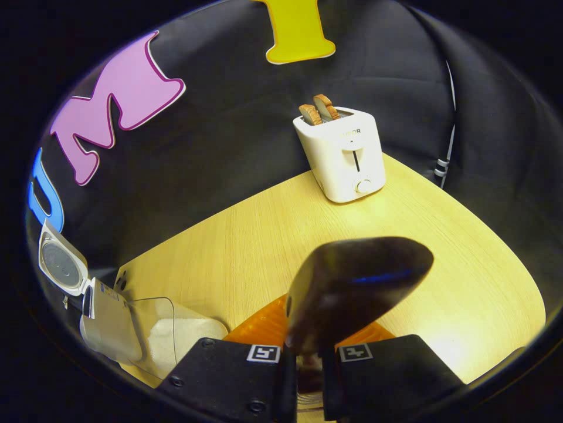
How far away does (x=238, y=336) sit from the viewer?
0.079m

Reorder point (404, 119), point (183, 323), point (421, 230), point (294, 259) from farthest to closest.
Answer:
1. point (404, 119)
2. point (294, 259)
3. point (421, 230)
4. point (183, 323)

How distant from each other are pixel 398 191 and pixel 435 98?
352 mm

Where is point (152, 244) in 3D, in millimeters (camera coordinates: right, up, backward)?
(-449, -120, -532)

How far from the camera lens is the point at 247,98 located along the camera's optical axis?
12.67 inches

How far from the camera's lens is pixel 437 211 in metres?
0.237

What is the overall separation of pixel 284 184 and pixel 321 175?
0.182 m

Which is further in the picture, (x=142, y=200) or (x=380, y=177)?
(x=142, y=200)

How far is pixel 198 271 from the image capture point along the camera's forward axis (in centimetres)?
37.9

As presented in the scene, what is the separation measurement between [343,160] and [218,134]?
269 mm

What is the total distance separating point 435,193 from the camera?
0.263 meters

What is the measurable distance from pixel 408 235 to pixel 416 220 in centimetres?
3.9

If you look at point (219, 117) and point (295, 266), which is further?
point (219, 117)

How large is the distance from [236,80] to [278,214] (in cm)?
34.0

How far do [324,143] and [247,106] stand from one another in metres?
0.204

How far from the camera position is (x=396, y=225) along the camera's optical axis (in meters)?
0.260

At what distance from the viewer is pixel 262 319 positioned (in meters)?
0.097

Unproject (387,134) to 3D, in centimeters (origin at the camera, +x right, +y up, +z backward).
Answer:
(28.7, 24.5, -42.4)

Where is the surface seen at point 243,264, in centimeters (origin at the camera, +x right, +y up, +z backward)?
(-7.5, -11.3, -34.4)

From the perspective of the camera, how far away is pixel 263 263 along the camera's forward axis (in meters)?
0.325

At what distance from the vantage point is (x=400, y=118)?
37.7 centimetres

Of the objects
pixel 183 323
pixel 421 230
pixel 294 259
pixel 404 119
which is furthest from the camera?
pixel 404 119

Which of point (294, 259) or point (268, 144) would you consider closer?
point (294, 259)
